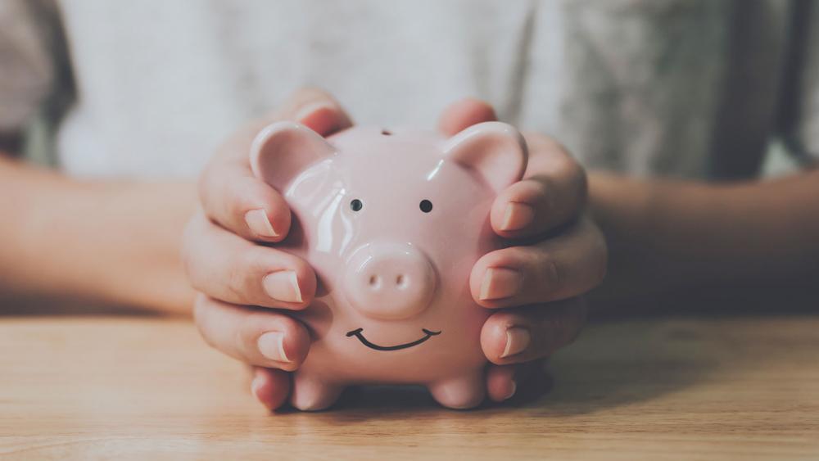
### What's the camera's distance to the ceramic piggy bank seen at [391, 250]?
12.4 in

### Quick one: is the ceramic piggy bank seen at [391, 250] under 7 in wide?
yes

